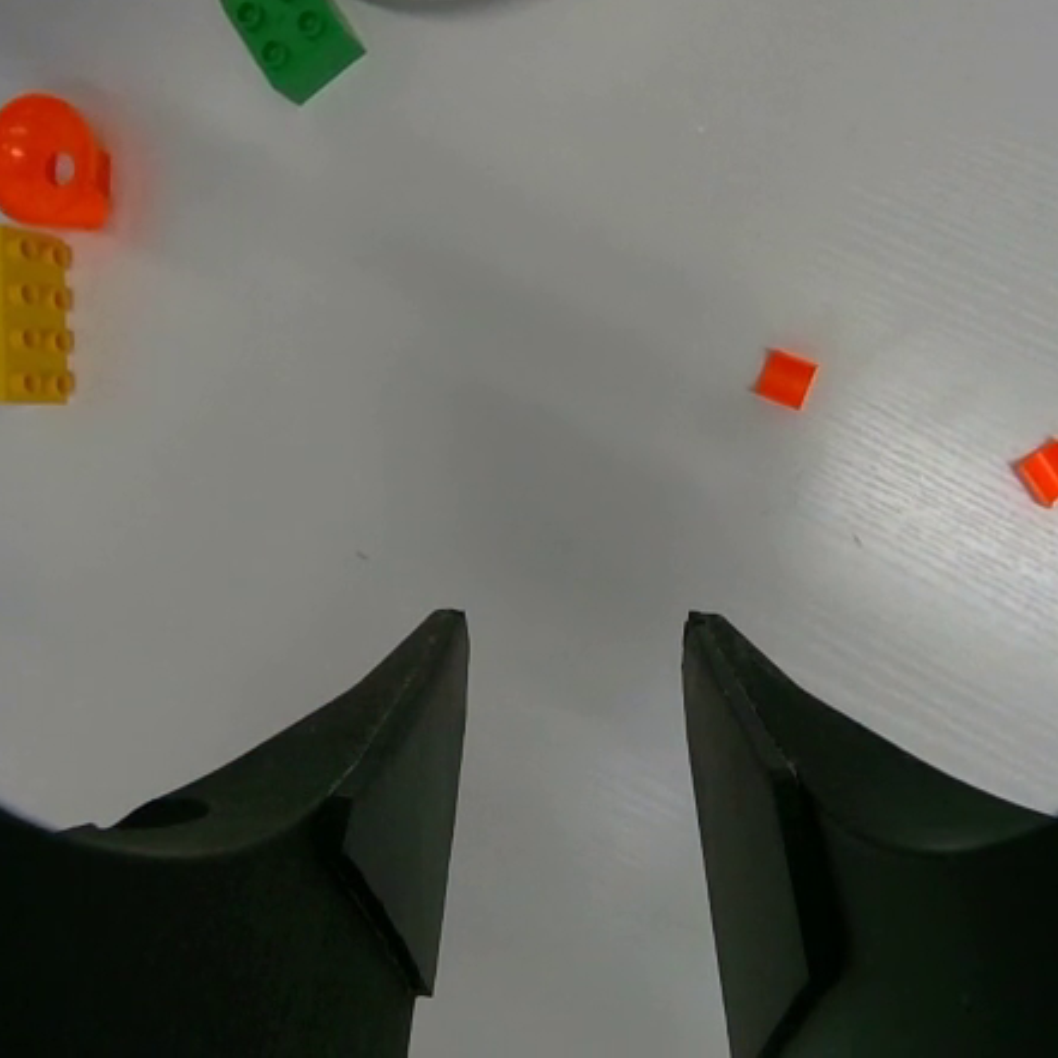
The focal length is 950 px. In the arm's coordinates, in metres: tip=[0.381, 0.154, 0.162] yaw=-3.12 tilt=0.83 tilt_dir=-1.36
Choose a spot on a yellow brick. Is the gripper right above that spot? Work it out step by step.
Yellow brick: pixel (13, 310)
Going straight down, the gripper lands at: (686, 531)
Gap right in the image ≈ -0.238 m
Gap up in the image ≈ 0.080 m
Image right, in the arm's axes = (cos(yaw), sin(yaw)) = (cos(-3.12), sin(-3.12)) = (-1.000, -0.022)
Image up, in the arm's axes = (-sin(yaw), cos(yaw)) = (0.022, -1.000)
Move = gap right × image right + gap up × image up = -0.238 × (-1.000, -0.022) + 0.080 × (0.022, -1.000) = (0.240, -0.075) m
Goal = tip + move = (0.381, 0.154) + (0.240, -0.075) = (0.621, 0.079) m
Length of the move = √(0.240² + (-0.075)²) = 0.251 m
Lined up (within 0.02 m)? 0.251 ≥ 0.02, so no
